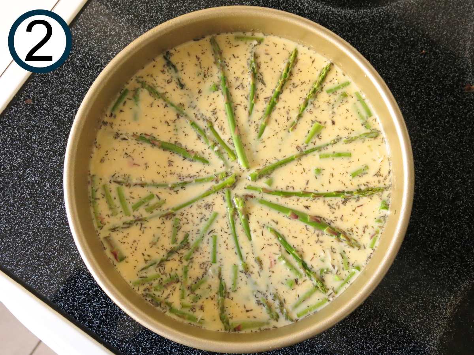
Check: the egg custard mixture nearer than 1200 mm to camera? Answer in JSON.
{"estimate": true}
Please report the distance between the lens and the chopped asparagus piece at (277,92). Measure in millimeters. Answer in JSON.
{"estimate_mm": 491}
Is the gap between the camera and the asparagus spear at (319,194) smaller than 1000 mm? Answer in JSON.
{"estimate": true}
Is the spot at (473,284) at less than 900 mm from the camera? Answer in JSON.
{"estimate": true}
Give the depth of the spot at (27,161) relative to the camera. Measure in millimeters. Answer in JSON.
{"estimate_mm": 518}
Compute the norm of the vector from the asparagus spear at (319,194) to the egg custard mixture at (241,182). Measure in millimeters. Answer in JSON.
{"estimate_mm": 59}
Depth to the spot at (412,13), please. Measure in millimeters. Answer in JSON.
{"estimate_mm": 515}
